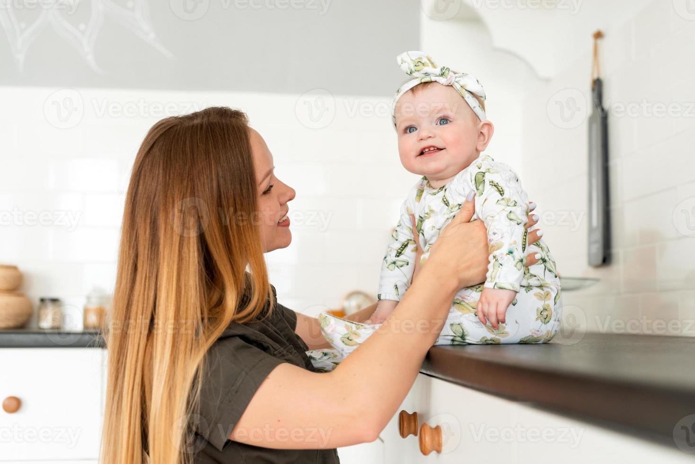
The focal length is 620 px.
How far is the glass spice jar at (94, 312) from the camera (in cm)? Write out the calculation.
Edges: (99, 288), (90, 331)
Physical span ≈ 13.3 cm
Span in the image = √((99 - 90)² + (331 - 288)²) = 44 px
Distance from the camera = focal length · physical span / span in the image = 620 · 13.3 / 44 = 187.4 cm
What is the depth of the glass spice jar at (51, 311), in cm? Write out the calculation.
Edges: (50, 297), (50, 330)
Physical span ≈ 10.1 cm
Span in the image = 330 - 297 = 33 px
Distance from the camera = focal length · physical span / span in the image = 620 · 10.1 / 33 = 189.8 cm
